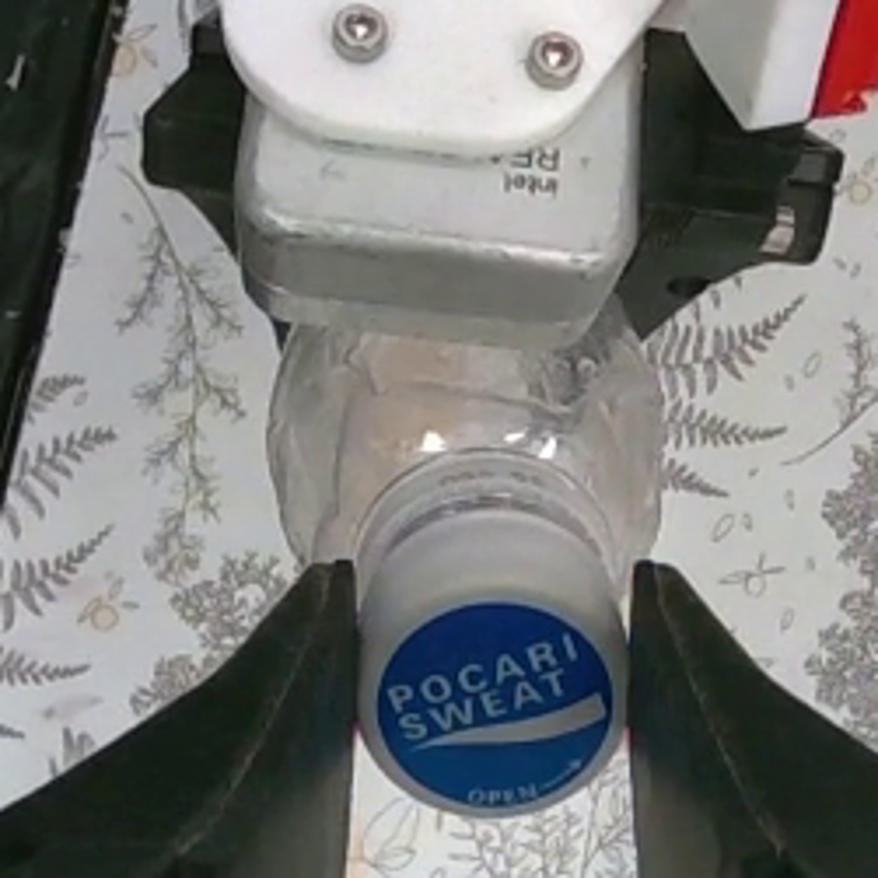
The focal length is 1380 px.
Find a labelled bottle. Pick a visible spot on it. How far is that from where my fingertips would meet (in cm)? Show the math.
Where the fingertips would meet: pixel (499, 598), depth ≈ 14.9 cm
Labelled bottle: pixel (484, 477), depth ≈ 15.2 cm
Forward = object depth - fingertip depth = 15.2 - 14.9 = 0.3 cm
Right of the fingertips ≈ -0.2 cm
Down from the fingertips ≈ -1.3 cm
Straight-line distance = √(forward² + right² + down²) = √(0.3² + (-0.2)² + (-1.3)²) = 1.3 cm
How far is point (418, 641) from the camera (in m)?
0.134
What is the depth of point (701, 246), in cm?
15.1
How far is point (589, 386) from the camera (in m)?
0.162
